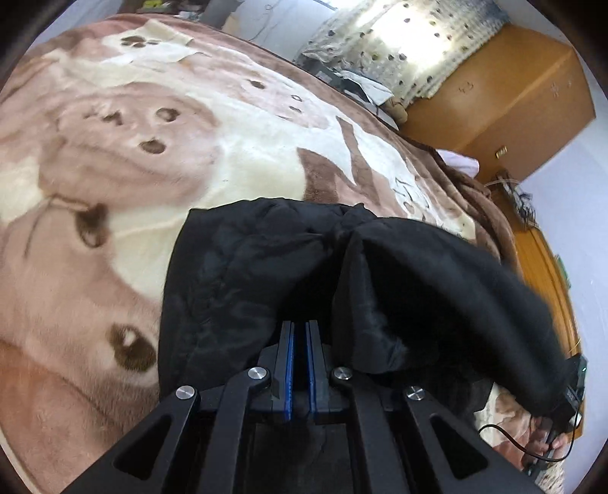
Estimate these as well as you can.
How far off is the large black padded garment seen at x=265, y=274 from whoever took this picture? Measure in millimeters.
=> ~127 millimeters.
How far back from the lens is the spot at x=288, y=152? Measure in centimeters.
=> ~31.2 centimeters.
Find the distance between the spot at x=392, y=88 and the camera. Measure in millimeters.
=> ~1253 millimeters.
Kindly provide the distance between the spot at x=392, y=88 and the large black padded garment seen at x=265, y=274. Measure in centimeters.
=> ~184.9 centimeters.
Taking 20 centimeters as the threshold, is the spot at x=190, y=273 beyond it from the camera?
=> No.
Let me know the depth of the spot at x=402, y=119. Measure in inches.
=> ~48.9 inches.
